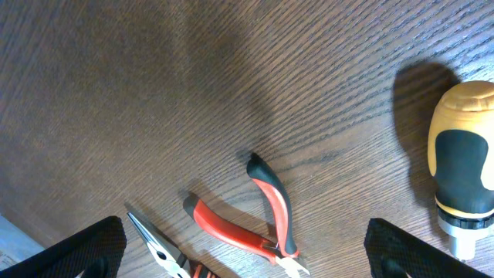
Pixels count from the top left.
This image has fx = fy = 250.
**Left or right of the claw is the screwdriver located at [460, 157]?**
right

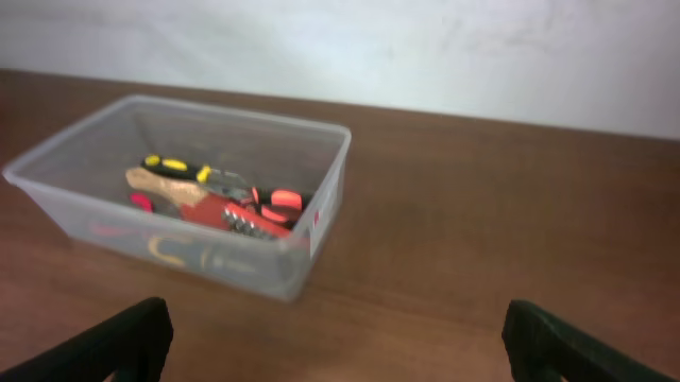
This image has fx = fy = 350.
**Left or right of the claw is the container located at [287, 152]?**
left

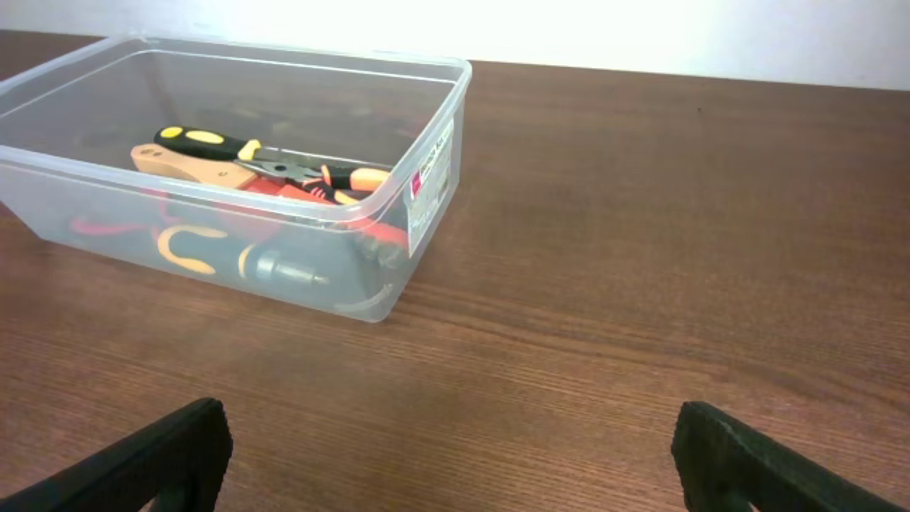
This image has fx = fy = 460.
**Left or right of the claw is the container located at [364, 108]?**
left

